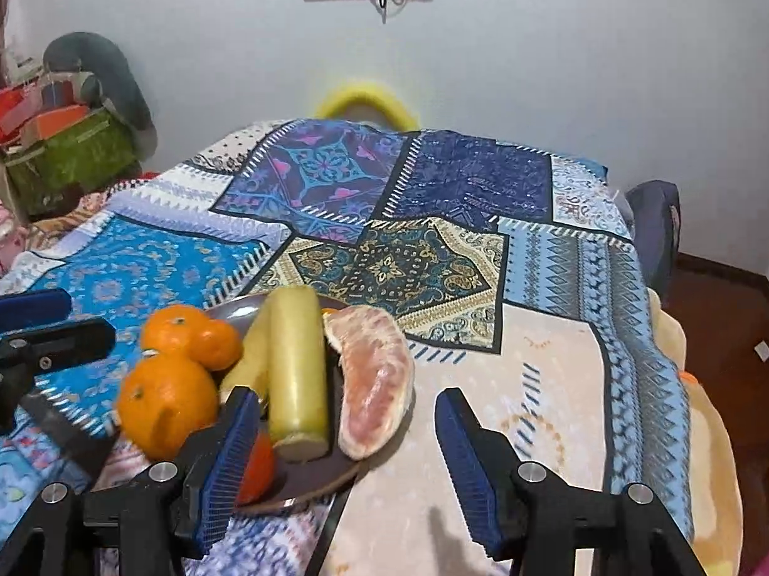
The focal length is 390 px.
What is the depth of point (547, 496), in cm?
6.4
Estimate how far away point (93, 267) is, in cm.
35.9
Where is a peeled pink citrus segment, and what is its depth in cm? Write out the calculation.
Position in the image: (378, 367)
Edge pixels: (344, 384), (413, 376)
Size in pixels = √((413 - 344)² + (384 - 376)²) = 69 px
True size ≈ 4.1 cm
Depth = focal length × true size / size in pixels = 390 × 4.1 / 69 = 23.2 cm
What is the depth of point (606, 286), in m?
0.343
